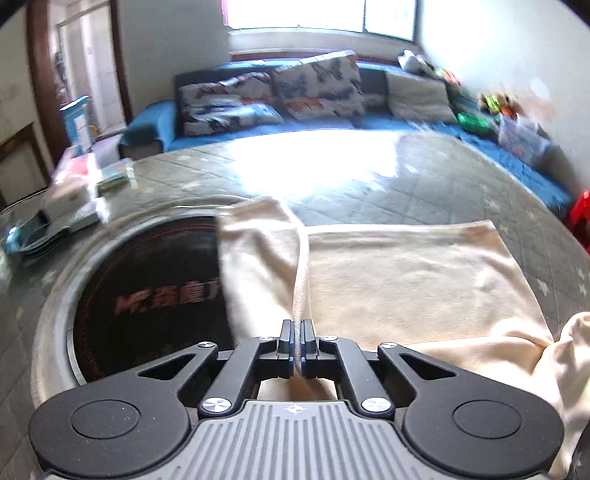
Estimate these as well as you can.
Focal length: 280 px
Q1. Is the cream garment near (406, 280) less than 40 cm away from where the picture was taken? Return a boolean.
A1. True

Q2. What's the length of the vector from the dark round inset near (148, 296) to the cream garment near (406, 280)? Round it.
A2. 23 cm.

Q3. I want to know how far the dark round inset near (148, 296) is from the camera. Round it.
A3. 22 cm.

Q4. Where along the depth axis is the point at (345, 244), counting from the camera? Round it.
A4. 25 cm.

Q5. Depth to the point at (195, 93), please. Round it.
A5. 145 cm.

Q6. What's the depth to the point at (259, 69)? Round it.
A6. 153 cm.

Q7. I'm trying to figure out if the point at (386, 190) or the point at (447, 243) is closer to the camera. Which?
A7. The point at (447, 243).

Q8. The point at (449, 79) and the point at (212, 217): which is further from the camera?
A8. The point at (449, 79).

